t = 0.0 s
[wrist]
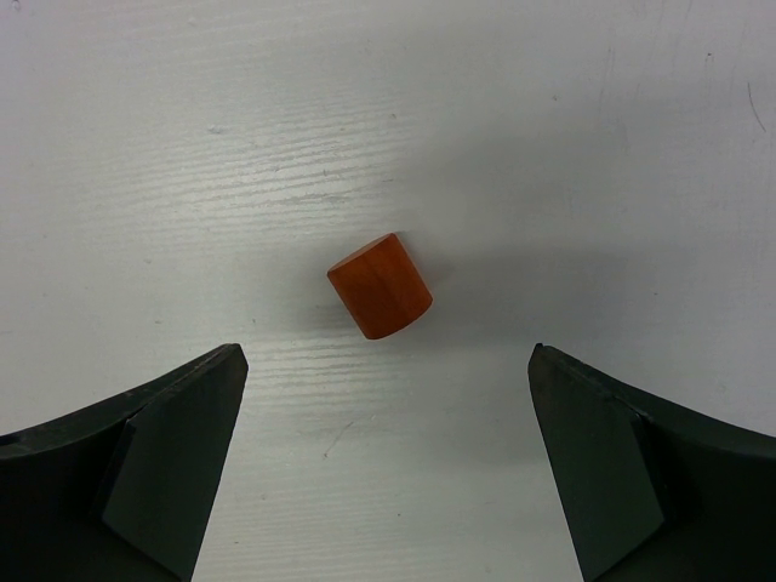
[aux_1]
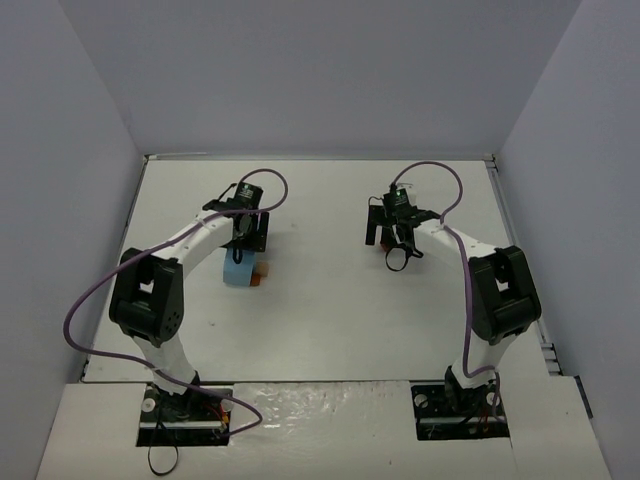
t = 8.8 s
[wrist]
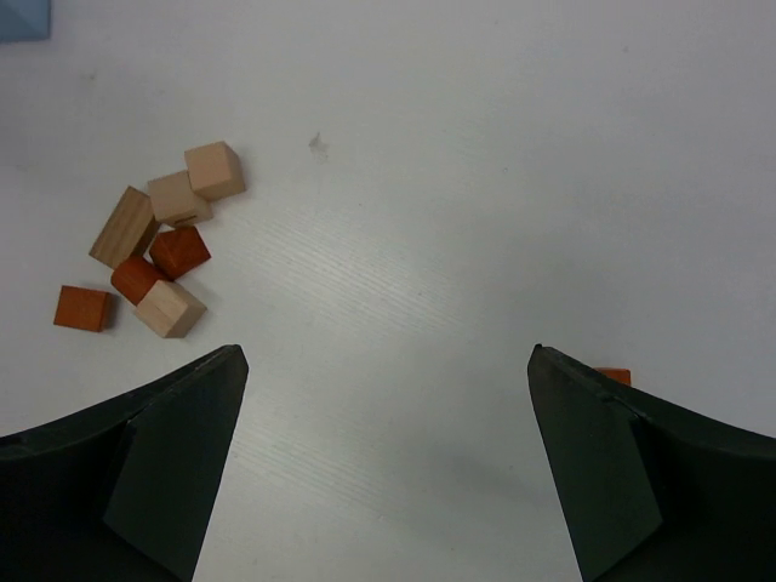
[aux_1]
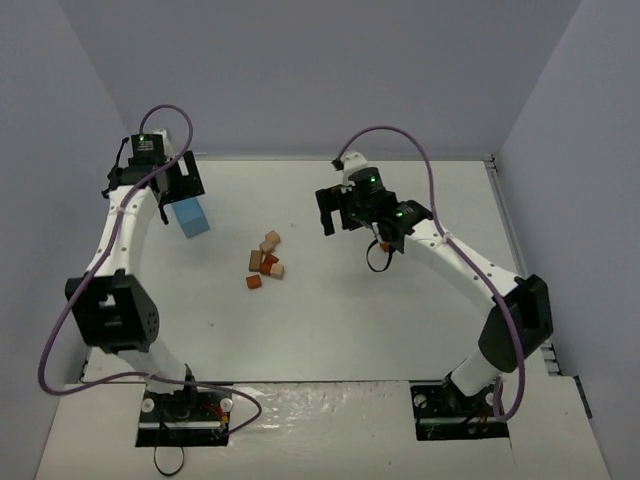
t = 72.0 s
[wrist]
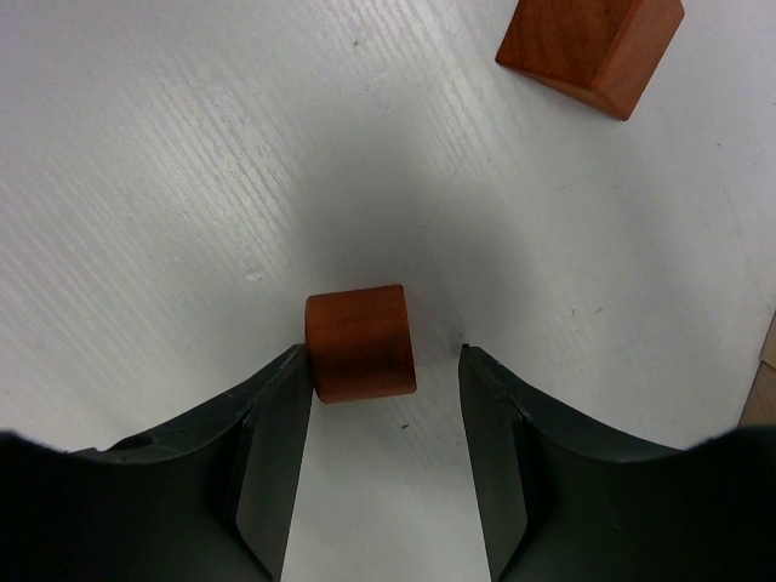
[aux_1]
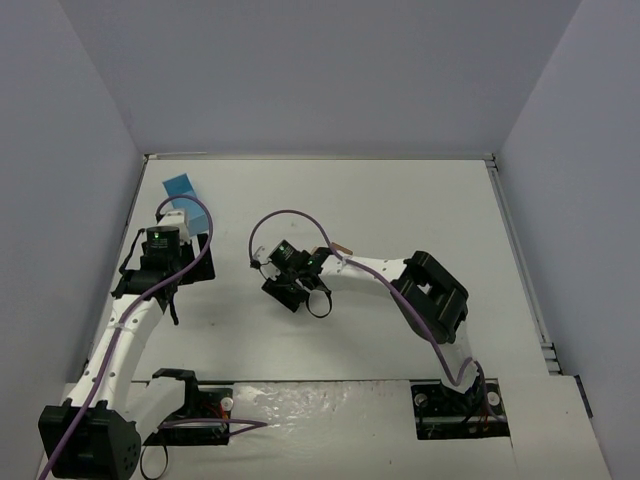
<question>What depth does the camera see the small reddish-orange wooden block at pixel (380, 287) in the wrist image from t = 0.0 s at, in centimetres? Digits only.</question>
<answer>16.5</answer>
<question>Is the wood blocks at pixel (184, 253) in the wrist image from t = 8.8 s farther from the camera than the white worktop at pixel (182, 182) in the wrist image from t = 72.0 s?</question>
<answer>yes</answer>
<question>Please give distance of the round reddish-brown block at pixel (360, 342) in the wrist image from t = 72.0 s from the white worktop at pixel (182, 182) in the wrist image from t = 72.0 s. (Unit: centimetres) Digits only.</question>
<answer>6.7</answer>
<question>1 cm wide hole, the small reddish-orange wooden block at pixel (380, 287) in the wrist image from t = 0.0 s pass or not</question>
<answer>no</answer>
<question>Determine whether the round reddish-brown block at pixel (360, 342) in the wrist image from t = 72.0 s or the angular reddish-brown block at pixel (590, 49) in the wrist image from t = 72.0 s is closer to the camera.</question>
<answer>angular reddish-brown block</answer>
